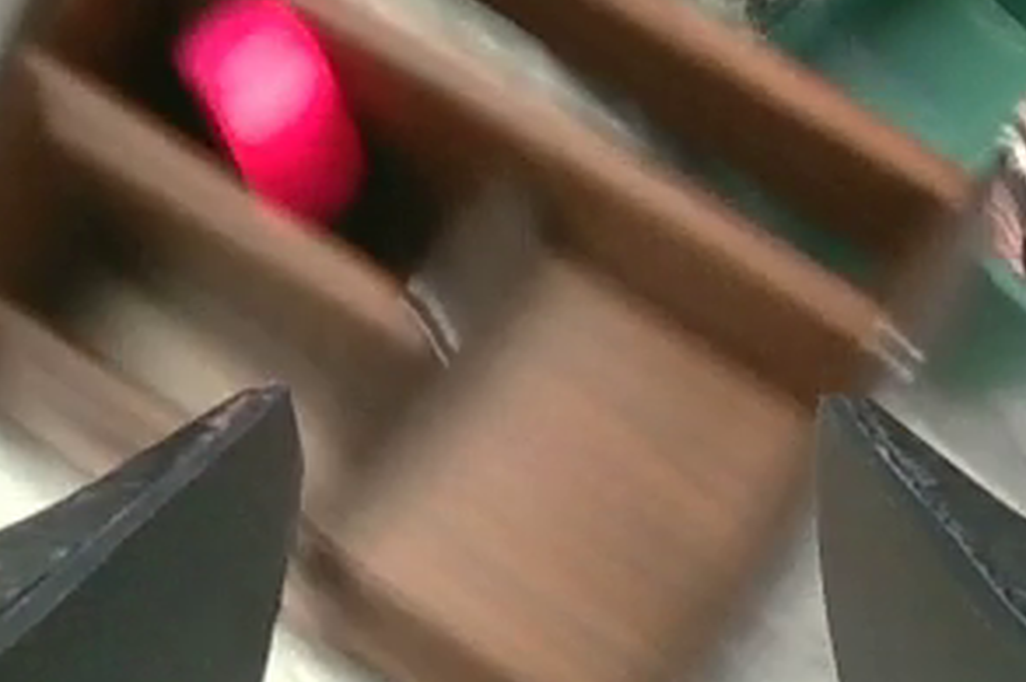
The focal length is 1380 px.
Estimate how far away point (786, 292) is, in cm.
26.5
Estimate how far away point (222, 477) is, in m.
0.12
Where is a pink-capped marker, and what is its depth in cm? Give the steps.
Position in the image: (246, 57)
Edges: (216, 4), (342, 210)
Apparent span = √((342 − 216)² + (210 − 4)²) = 241 px
True span ≈ 5.0 cm
Depth = focal length × true span / apparent span = 1380 × 5.0 / 241 = 28.6 cm
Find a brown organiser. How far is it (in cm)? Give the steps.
Position in the image: (551, 501)
Edges: (27, 9), (796, 509)
Apparent span = √((796 − 27)² + (509 − 9)²) = 917 px
True span ≈ 18.3 cm
Depth = focal length × true span / apparent span = 1380 × 18.3 / 917 = 27.5 cm
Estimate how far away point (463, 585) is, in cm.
27.3
